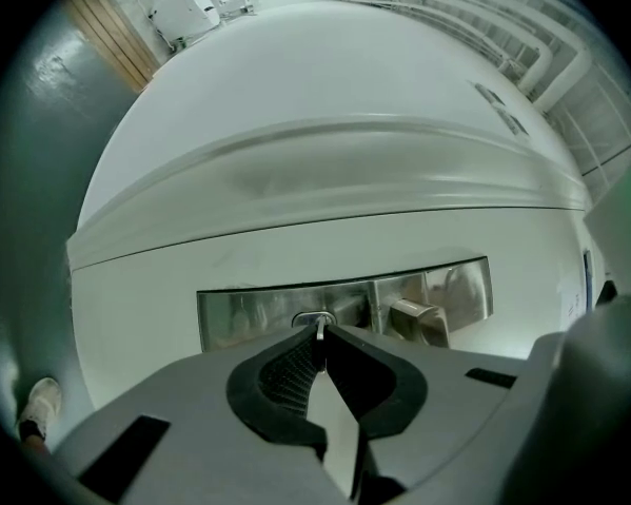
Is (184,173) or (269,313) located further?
(184,173)

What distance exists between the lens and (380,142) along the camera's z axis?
13.7 cm

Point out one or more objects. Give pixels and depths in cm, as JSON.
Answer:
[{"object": "keyhole", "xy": [303, 319], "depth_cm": 13.0}, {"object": "door handle", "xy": [416, 319], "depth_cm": 8.0}]

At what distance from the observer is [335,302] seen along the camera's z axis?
0.131 meters

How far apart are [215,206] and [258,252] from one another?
0.244ft

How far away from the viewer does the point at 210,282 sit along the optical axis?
148 millimetres

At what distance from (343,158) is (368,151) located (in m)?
0.027

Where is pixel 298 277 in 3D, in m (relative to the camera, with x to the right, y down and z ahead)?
(-0.015, 0.023, 0.141)

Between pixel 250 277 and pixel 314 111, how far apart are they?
19.5 cm

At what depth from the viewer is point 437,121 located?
13.0 centimetres

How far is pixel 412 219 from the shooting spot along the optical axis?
14.2cm

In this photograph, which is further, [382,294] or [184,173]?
[184,173]

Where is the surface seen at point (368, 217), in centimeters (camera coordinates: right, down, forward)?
(5.0, -3.3, 14.5)

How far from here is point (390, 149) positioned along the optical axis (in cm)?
13.7

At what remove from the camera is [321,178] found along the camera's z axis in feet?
0.476

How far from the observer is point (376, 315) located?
0.124 meters

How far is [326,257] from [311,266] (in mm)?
15
